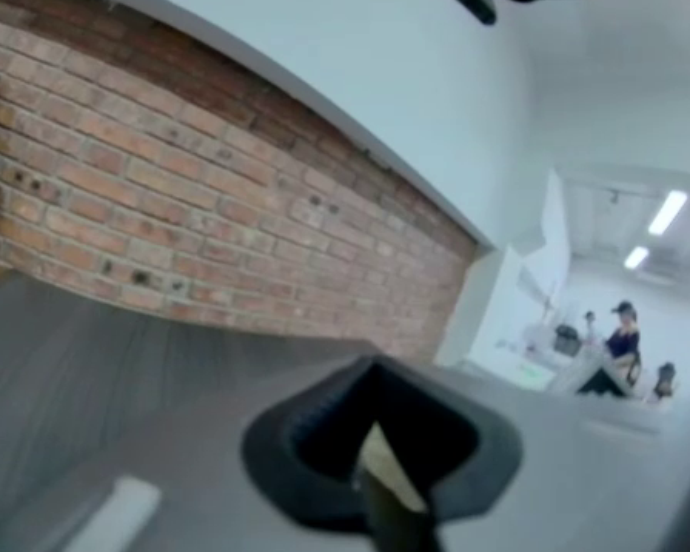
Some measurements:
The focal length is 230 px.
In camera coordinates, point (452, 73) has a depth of 62.9 centimetres.
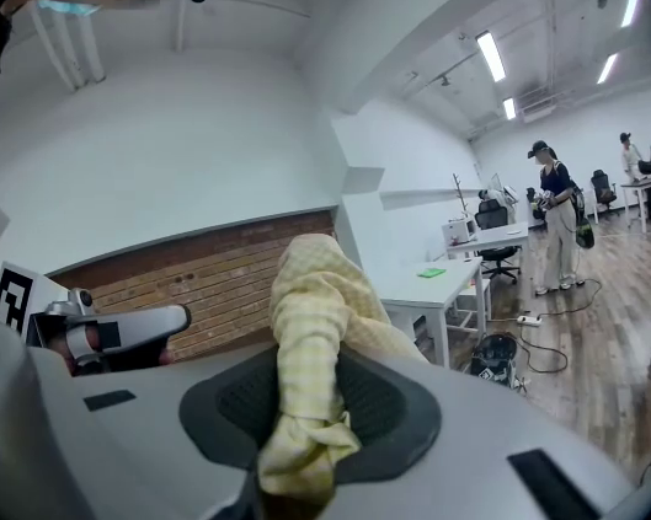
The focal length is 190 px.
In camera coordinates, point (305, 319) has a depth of 9.8 centimetres.
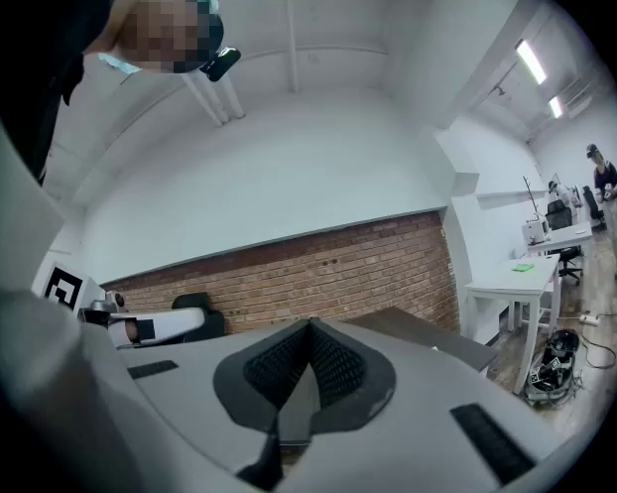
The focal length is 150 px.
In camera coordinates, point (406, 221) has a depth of 108.7 centimetres.
